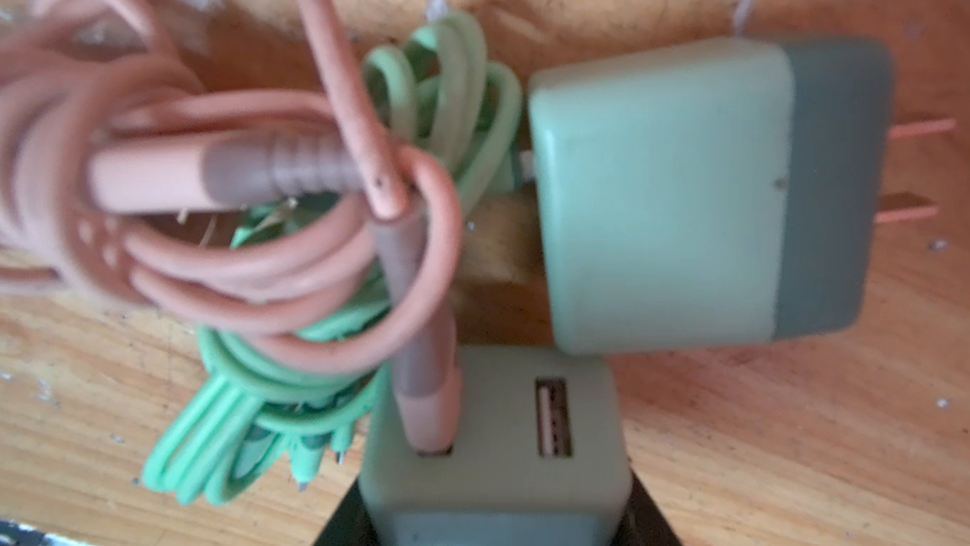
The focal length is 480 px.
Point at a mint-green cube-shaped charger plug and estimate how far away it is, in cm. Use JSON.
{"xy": [708, 148], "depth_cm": 6.1}
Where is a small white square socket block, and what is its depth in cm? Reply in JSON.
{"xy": [495, 518], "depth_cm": 6.8}
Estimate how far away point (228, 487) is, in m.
0.089
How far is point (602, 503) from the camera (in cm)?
6.8
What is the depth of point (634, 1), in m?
0.080
